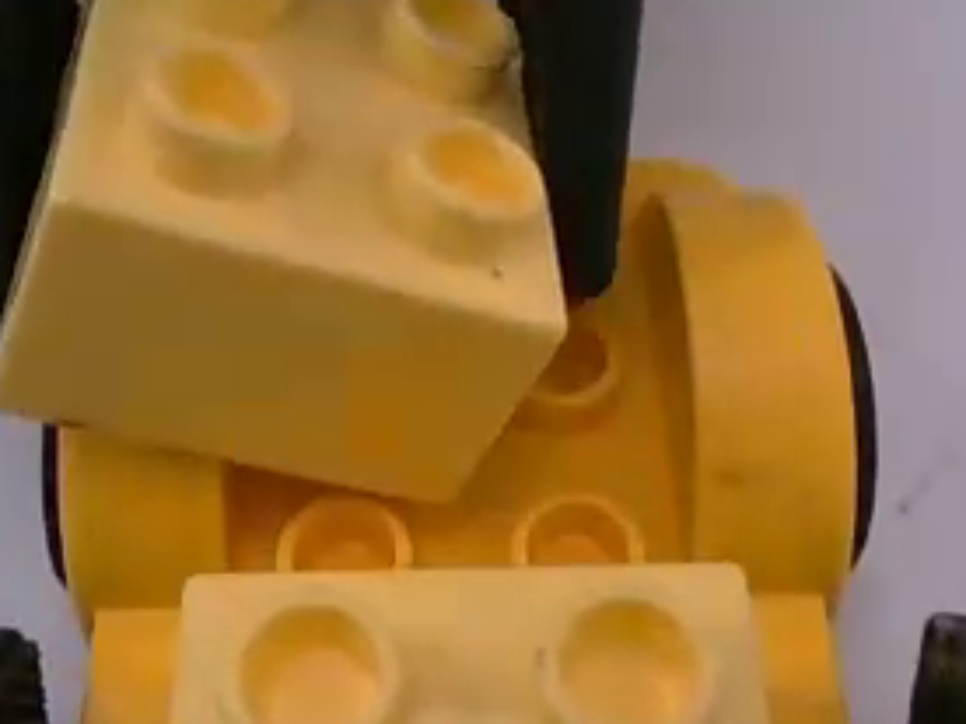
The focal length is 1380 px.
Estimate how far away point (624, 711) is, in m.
0.072
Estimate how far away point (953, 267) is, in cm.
13.9
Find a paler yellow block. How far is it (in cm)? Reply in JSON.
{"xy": [292, 271], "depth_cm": 8.0}
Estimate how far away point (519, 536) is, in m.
0.092
